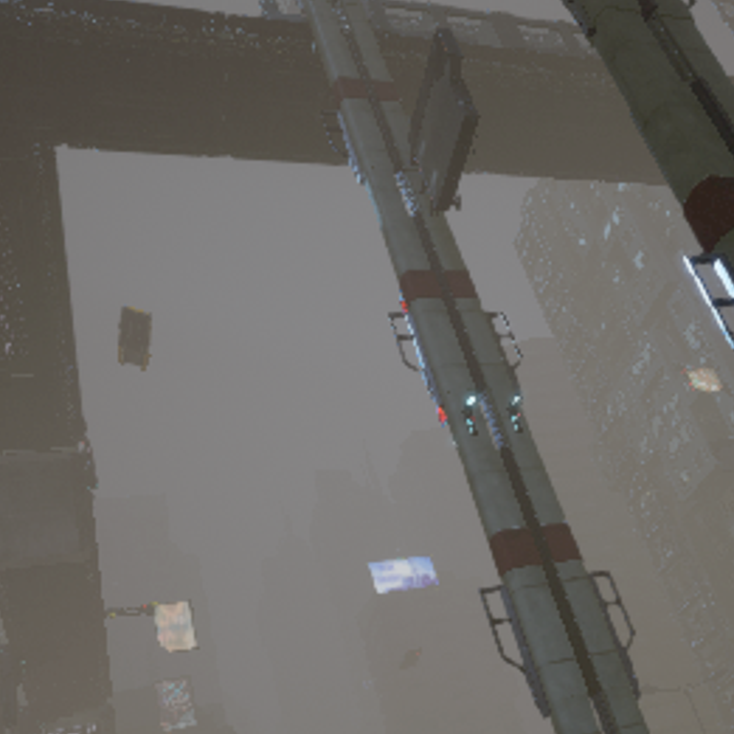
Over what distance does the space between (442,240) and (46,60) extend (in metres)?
15.9

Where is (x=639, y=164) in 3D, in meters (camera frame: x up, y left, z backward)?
(9.35, -13.28, -44.33)

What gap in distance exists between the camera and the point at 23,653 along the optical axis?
59.4 metres

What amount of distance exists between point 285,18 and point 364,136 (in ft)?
29.2

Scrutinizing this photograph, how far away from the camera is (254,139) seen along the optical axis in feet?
128

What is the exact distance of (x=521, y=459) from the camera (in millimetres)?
23510

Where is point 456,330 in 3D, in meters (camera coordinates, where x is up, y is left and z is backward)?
(0.87, -2.69, -26.19)

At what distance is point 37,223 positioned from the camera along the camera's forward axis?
3999cm

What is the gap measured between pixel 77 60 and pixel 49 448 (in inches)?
930

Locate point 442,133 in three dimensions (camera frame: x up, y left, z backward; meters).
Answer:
(6.48, -2.42, -27.85)

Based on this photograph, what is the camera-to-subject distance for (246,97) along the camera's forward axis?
37694 millimetres

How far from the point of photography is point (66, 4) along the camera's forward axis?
34.8m

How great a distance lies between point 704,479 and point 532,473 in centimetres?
5672

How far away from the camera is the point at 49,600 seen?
56.6 m

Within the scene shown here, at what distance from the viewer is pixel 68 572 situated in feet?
179

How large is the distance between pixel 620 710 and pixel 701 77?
42.8 feet

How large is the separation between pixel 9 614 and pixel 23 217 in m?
29.0

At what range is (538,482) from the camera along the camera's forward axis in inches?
910
